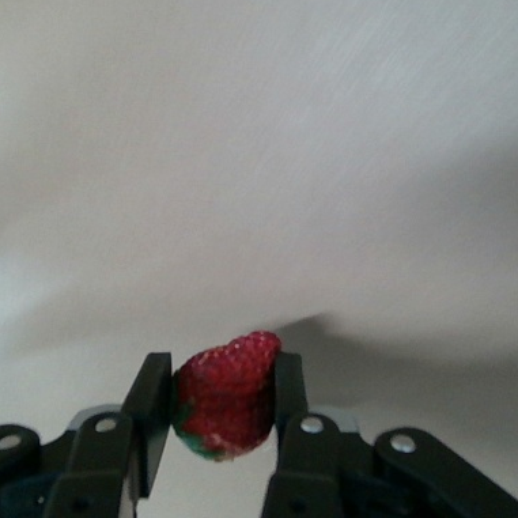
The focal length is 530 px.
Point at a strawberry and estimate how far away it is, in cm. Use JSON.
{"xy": [226, 416], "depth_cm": 14.0}
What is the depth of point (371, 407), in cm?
17.6
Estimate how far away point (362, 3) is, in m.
0.156
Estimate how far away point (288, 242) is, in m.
0.181
